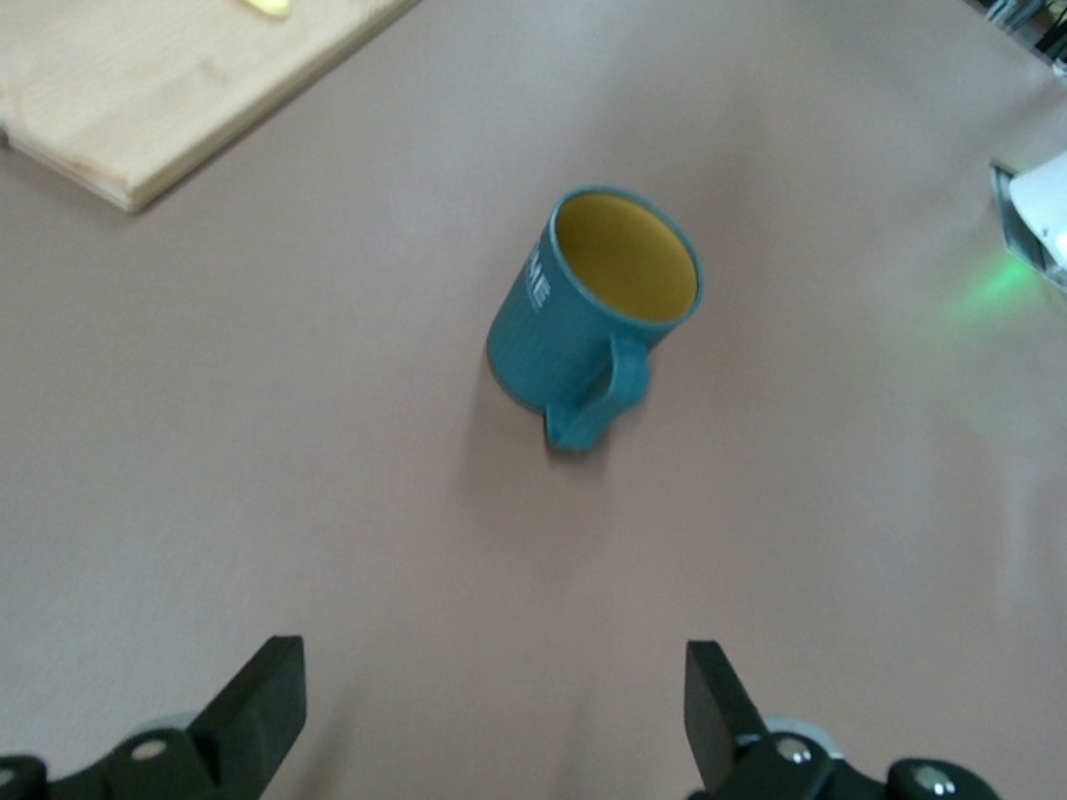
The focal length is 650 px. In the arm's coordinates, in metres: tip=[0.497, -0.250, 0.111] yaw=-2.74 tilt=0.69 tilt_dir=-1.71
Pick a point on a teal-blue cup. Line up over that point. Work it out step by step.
Teal-blue cup: pixel (609, 282)
Spot straight below the gripper: (401, 688)
Offset right in the image ≈ 0.086 m
Offset up in the image ≈ 0.197 m
Image right, in the arm's axes = (cos(yaw), sin(yaw)) = (cos(-2.74), sin(-2.74)) = (-0.920, -0.391)
Image up, in the arm's axes = (-sin(yaw), cos(yaw)) = (0.391, -0.920)
Move = offset right × image right + offset up × image up = 0.086 × (-0.920, -0.391) + 0.197 × (0.391, -0.920) = (-0.002, -0.215) m
Goal = tip + move = (0.497, -0.250) + (-0.002, -0.215) = (0.495, -0.465) m
Distance to move = √((-0.002)² + (-0.215)²) = 0.215 m
Lined up before moving (within 0.02 m)? 0.215 ≥ 0.02, so no
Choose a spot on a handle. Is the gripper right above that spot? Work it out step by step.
Handle: pixel (576, 425)
Spot straight below the gripper: (401, 688)
Offset right in the image ≈ 0.071 m
Offset up in the image ≈ 0.118 m
Image right, in the arm's axes = (cos(yaw), sin(yaw)) = (cos(-2.74), sin(-2.74)) = (-0.920, -0.391)
Image up, in the arm's axes = (-sin(yaw), cos(yaw)) = (0.391, -0.920)
Move = offset right × image right + offset up × image up = 0.071 × (-0.920, -0.391) + 0.118 × (0.391, -0.920) = (-0.019, -0.136) m
Goal = tip + move = (0.497, -0.250) + (-0.019, -0.136) = (0.478, -0.386) m
Distance to move = √((-0.019)² + (-0.136)²) = 0.137 m
Lined up (within 0.02 m)? 0.137 ≥ 0.02, so no
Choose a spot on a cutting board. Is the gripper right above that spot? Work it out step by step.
Cutting board: pixel (124, 92)
Spot straight below the gripper: (401, 688)
Offset right in the image ≈ -0.166 m
Offset up in the image ≈ 0.275 m
Image right, in the arm's axes = (cos(yaw), sin(yaw)) = (cos(-2.74), sin(-2.74)) = (-0.920, -0.391)
Image up, in the arm's axes = (-sin(yaw), cos(yaw)) = (0.391, -0.920)
Move = offset right × image right + offset up × image up = -0.166 × (-0.920, -0.391) + 0.275 × (0.391, -0.920) = (0.260, -0.188) m
Goal = tip + move = (0.497, -0.250) + (0.260, -0.188) = (0.757, -0.438) m
Distance to move = √(0.260² + (-0.188)²) = 0.321 m
Lined up (within 0.02 m)? 0.321 ≥ 0.02, so no
